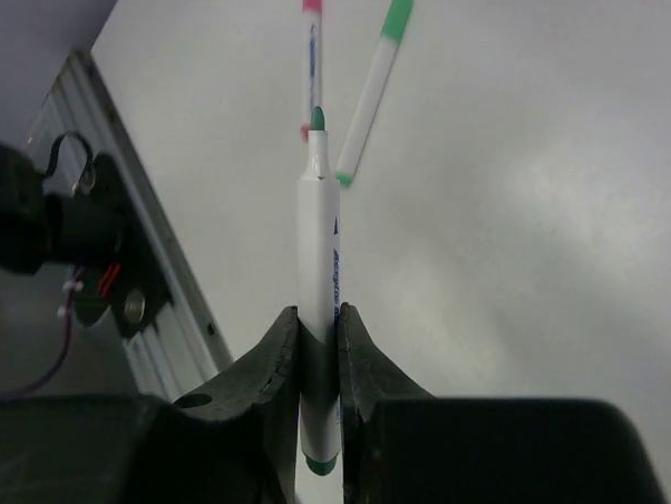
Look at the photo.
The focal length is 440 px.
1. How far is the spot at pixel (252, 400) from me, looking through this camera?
7.3 centimetres.
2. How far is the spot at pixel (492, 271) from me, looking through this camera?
21.9 centimetres.
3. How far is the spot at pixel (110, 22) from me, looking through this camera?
50.8 centimetres.
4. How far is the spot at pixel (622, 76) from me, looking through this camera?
19.7 centimetres.
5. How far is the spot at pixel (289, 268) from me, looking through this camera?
29.7 centimetres.
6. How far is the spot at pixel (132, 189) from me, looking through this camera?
41.5 centimetres.
